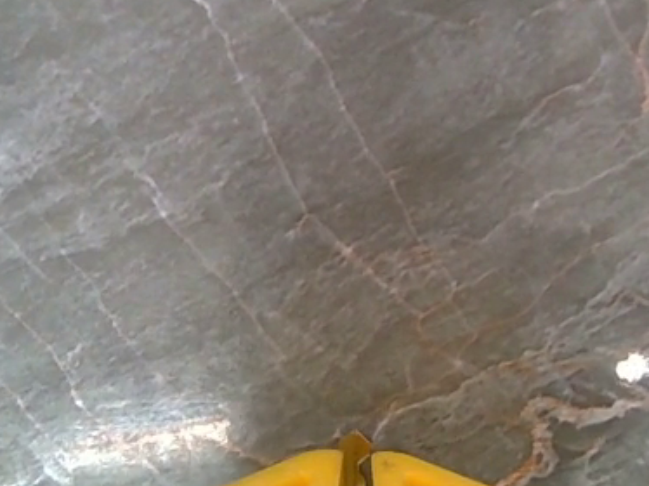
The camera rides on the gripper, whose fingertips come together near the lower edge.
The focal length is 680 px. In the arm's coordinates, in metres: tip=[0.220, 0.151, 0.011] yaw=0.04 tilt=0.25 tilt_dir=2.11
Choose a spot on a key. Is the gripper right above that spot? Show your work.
Key: at (353, 453)
Spot straight below the gripper: (360, 483)
Error right in the image ≈ -0.001 m
Error up in the image ≈ 0.004 m
Image right, in the arm's axes = (cos(yaw), sin(yaw)) = (cos(0.04), sin(0.04)) = (0.999, 0.040)
Image up, in the arm's axes = (-sin(yaw), cos(yaw)) = (-0.040, 0.999)
Move = error right × image right + error up × image up = -0.001 × (0.999, 0.040) + 0.004 × (-0.040, 0.999) = (-0.001, 0.004) m
Goal = tip + move = (0.220, 0.151) + (-0.001, 0.004) = (0.219, 0.155) m
Length of the move = √((-0.001)² + 0.004²) = 0.004 m
Lined up (within 0.02 m)? 0.004 < 0.02, so yes
